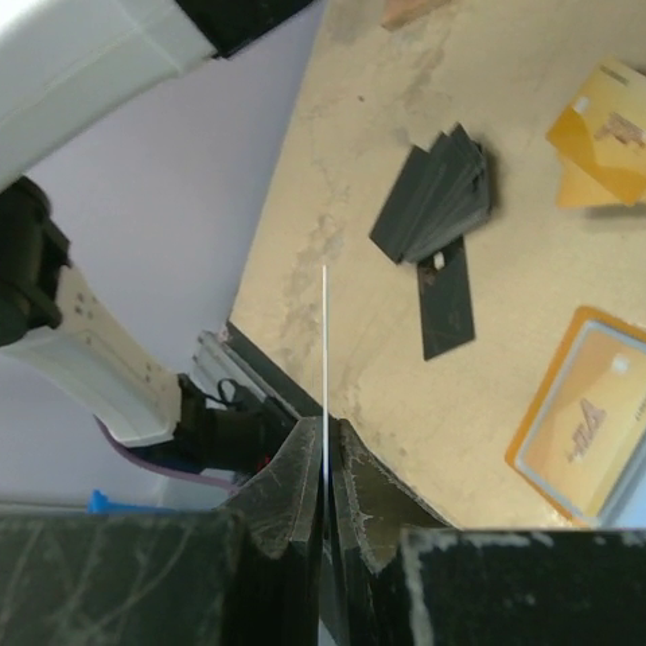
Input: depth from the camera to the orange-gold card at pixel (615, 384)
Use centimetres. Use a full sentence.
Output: In this image, the depth of the orange-gold card at pixel (615, 384) is roughly 29.4 centimetres.
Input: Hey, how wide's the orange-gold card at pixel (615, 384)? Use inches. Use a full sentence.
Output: The breadth of the orange-gold card at pixel (615, 384) is about 2.0 inches.
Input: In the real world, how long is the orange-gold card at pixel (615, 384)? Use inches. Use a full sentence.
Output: In the real world, the longest dimension of the orange-gold card at pixel (615, 384) is about 3.4 inches.
